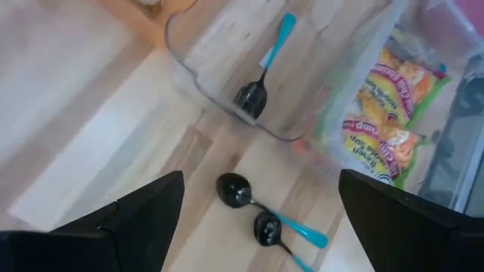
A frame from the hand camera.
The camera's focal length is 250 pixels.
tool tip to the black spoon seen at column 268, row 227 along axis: 6in
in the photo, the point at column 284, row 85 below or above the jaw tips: above
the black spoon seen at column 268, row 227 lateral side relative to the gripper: right
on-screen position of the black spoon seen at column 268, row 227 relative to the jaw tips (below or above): below
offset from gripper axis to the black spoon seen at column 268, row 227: 1in to the right, then 6in down
